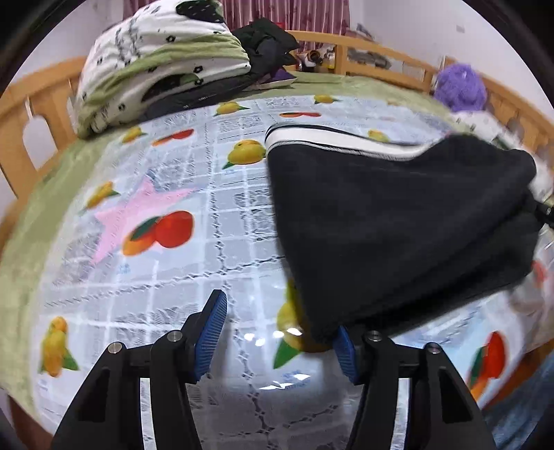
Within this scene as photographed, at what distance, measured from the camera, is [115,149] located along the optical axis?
0.359 meters

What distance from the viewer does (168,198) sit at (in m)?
0.227

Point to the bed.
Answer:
[52,194]

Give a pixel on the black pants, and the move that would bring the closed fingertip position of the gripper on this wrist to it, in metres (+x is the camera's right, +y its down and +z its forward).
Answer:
[398,225], offset (0.086, -0.045, -0.002)

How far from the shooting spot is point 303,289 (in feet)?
0.378

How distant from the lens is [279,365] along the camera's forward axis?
11.5 cm

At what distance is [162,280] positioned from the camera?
156 millimetres

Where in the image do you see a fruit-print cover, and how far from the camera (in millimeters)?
(208, 242), 181 millimeters

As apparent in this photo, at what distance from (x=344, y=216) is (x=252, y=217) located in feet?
0.300

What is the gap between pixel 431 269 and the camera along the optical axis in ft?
0.339

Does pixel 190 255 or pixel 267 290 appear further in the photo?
pixel 190 255

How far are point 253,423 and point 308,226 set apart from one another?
13.2cm

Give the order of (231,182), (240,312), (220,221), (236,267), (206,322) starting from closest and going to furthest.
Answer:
(206,322) < (240,312) < (236,267) < (220,221) < (231,182)

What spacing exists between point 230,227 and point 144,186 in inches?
6.39

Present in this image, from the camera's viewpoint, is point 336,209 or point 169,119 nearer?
point 336,209

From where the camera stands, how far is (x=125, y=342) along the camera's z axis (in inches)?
4.64

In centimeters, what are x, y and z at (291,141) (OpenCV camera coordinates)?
(2.0, -10.8, 21.4)

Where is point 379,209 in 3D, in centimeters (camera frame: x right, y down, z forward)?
(7.8, -2.3, 14.2)

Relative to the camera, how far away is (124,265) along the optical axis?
0.542 ft

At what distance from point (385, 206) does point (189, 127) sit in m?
0.395
